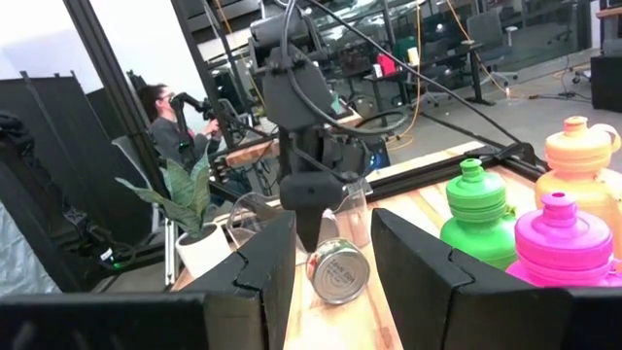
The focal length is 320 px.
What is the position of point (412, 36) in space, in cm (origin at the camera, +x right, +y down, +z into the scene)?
(132.3, -174.0, 397.9)

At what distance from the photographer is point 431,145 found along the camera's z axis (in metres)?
3.13

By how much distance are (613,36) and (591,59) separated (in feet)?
1.38

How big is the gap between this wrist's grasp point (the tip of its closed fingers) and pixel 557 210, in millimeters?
154

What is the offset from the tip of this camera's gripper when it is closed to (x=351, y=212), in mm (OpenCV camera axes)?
(60, 44, 409)

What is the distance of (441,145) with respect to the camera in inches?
119.99

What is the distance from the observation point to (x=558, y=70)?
4.04m

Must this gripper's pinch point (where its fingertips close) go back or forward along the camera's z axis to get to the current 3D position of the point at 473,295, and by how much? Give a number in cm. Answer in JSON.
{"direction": "back", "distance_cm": 5.5}

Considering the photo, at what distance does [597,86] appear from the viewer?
267.6 cm

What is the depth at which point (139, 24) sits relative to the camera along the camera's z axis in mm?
2714

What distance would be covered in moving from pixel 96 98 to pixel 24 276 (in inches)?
61.18

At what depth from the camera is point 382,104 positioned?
4533 millimetres

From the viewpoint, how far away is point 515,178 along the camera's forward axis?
60.1cm

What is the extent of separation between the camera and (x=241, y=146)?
1865mm

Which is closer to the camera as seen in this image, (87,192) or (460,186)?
(460,186)

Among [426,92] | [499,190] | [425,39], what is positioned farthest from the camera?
[426,92]

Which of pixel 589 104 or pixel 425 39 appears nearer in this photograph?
pixel 589 104

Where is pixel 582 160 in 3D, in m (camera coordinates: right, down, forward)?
(0.247, -0.012, 0.281)

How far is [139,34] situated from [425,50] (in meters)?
3.21

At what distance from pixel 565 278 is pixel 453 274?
0.17m

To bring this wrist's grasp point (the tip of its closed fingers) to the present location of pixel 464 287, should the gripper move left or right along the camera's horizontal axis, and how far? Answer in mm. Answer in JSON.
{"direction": "right", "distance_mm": 18}

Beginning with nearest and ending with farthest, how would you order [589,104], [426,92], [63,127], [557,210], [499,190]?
[557,210] < [499,190] < [63,127] < [589,104] < [426,92]

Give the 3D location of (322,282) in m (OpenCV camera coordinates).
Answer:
(0.019, 0.142, 0.414)

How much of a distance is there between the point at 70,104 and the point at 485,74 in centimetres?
476.5

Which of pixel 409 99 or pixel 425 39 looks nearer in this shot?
pixel 425 39

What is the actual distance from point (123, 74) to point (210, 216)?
33.7 centimetres

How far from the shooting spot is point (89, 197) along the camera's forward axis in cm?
243.9
